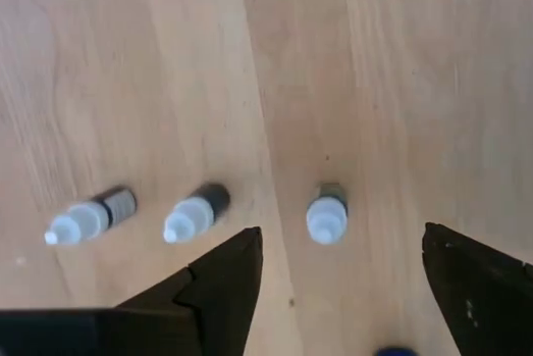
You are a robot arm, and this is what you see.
1. From the camera's view, which side of the small white-capped bottle at 99,213 should I push, right or left, to slide it toward the white cap at 325,213?
Left
2. If this photo were flipped top-to-bottom, would the white cap at 325,213 be to the left or right of the small white-capped bottle at 99,213?
Right
